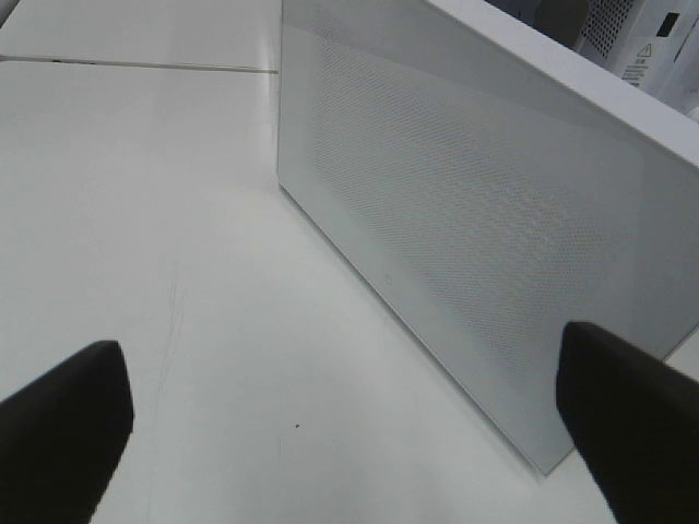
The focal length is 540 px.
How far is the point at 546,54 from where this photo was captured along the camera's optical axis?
23.2 centimetres

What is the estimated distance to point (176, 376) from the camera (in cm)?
39.8

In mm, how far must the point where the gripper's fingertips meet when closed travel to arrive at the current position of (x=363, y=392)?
287

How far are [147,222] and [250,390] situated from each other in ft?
0.661

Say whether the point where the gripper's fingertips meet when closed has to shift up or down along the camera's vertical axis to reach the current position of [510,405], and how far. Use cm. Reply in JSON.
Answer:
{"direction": "down", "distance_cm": 7.7}

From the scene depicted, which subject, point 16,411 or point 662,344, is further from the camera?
point 662,344

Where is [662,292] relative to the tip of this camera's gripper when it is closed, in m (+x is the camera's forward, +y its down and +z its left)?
(0.099, -0.010, -0.127)

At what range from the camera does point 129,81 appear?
0.660 metres

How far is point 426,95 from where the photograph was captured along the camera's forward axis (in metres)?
0.292

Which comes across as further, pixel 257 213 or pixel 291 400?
pixel 257 213

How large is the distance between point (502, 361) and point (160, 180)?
0.376m

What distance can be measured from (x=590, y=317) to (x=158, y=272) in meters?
0.344

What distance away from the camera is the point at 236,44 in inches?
28.84

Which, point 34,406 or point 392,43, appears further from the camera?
point 392,43

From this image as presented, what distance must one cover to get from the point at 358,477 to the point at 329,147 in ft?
0.767

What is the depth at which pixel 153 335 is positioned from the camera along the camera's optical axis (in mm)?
420

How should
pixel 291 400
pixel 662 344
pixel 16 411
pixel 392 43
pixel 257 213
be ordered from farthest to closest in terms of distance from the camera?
pixel 257 213 → pixel 291 400 → pixel 392 43 → pixel 662 344 → pixel 16 411

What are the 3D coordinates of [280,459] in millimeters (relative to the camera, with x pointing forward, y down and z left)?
(360, 147, 45)

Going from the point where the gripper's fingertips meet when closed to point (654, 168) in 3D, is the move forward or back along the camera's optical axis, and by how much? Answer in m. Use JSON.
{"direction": "forward", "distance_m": 0.079}

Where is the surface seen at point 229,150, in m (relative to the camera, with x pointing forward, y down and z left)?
(0.579, -0.094, 0.126)

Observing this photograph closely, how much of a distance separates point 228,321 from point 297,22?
0.760 feet

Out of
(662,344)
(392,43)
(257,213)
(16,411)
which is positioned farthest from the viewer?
(257,213)

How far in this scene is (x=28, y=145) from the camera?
56.8 centimetres

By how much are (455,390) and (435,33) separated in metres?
0.256

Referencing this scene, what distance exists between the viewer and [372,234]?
0.410 m

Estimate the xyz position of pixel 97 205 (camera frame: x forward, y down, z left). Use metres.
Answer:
(0.513, -0.031, 0.236)

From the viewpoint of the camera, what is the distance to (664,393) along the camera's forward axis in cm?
8.7
